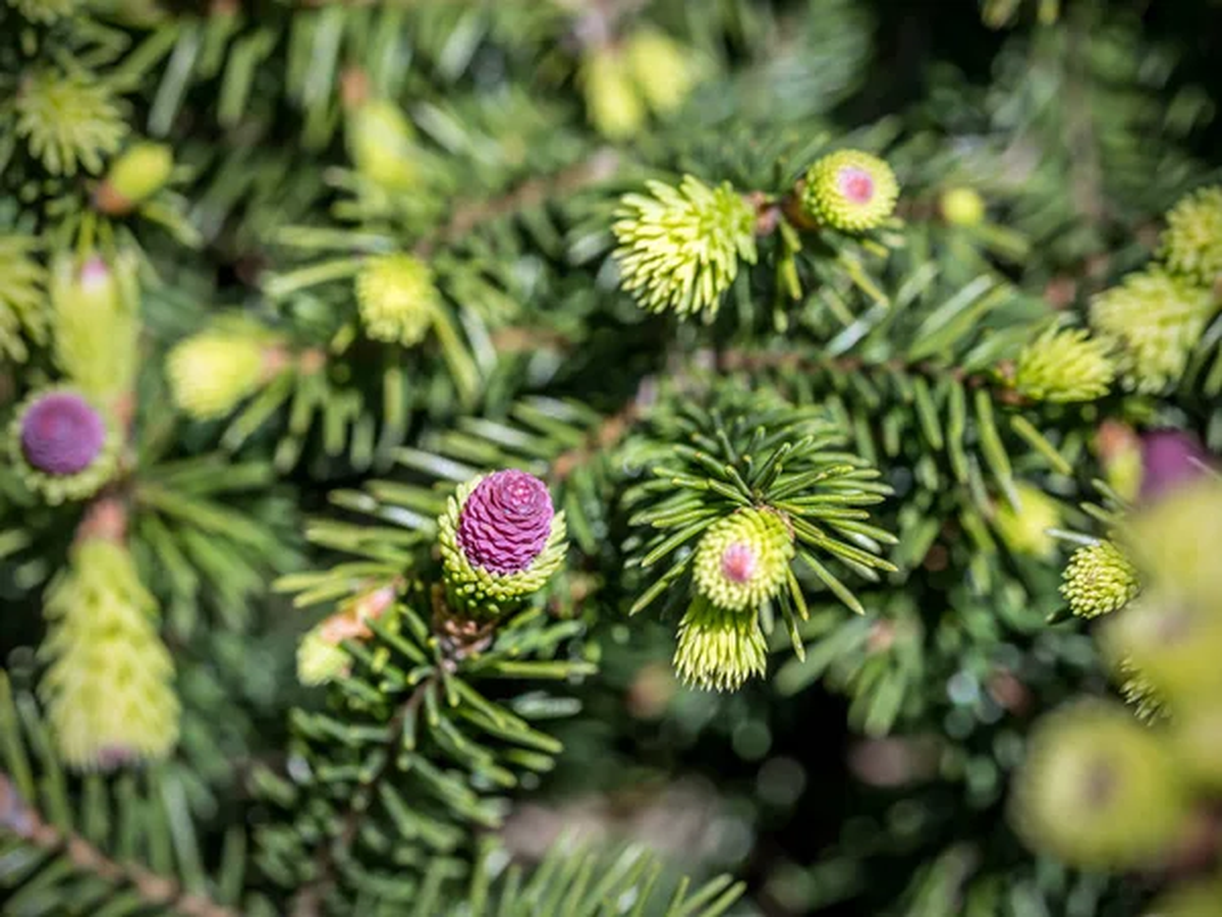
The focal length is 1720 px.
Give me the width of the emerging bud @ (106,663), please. 20 mm
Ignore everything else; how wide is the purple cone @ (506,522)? 14 mm
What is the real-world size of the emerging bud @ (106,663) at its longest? 37 mm
